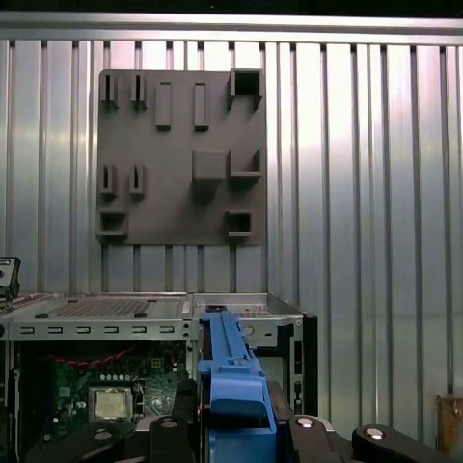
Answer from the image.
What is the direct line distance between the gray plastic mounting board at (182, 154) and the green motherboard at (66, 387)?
31 cm

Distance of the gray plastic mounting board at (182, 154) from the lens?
47 cm

